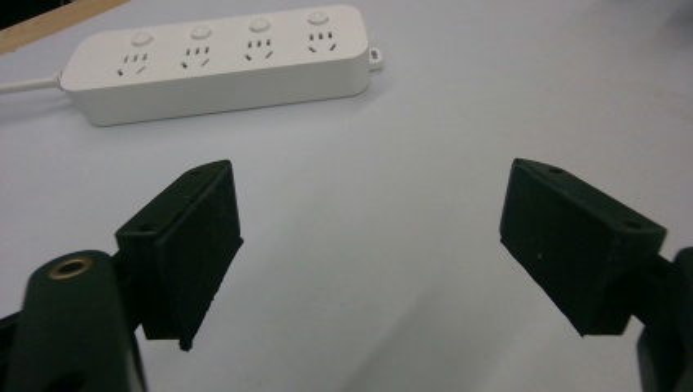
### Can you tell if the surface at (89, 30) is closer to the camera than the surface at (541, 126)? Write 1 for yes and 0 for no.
0

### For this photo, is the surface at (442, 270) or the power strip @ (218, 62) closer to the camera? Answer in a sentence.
It's the surface at (442, 270).

